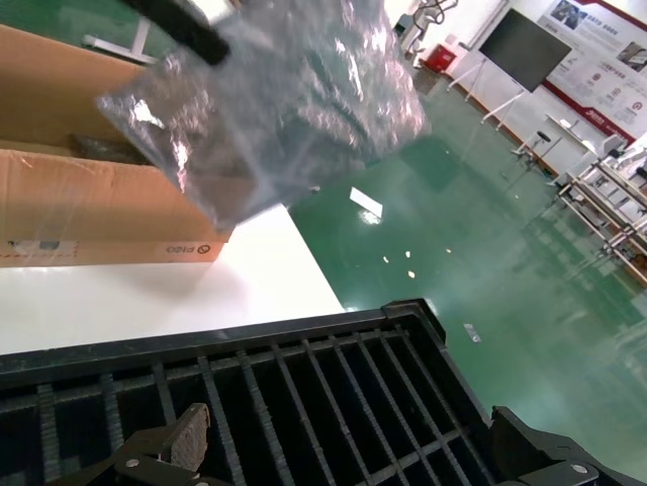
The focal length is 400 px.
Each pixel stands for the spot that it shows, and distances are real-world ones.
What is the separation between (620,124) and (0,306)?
6980mm

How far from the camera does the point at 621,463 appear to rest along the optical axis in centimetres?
217.5

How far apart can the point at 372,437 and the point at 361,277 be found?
168.0 cm

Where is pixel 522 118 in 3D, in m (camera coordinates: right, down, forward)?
(3.137, -2.019, 6.272)

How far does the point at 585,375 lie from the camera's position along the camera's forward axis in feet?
8.670

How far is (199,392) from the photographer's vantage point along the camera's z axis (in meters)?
0.344

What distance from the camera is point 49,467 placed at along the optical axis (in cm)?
25.0

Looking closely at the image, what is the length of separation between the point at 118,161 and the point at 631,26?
276.99 inches

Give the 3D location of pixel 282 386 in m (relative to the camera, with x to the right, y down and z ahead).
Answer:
(-0.042, 0.136, 0.383)

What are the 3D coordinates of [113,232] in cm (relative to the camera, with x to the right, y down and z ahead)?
(-25.3, -1.6, 47.1)

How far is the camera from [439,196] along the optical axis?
3460mm

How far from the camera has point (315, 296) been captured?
0.677 meters

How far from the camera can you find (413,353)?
507 mm

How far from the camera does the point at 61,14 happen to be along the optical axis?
2329 millimetres

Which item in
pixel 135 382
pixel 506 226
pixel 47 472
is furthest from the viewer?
pixel 506 226

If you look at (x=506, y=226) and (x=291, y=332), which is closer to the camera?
(x=291, y=332)

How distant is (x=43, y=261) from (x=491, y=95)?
724.1 cm

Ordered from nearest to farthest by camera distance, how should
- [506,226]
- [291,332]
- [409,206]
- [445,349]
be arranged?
[291,332] → [445,349] → [409,206] → [506,226]

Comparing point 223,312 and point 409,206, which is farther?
point 409,206

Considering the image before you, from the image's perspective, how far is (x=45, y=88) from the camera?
0.534 metres

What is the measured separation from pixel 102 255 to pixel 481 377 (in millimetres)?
2005

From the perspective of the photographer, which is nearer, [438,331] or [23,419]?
[23,419]

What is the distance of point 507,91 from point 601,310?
408.4cm
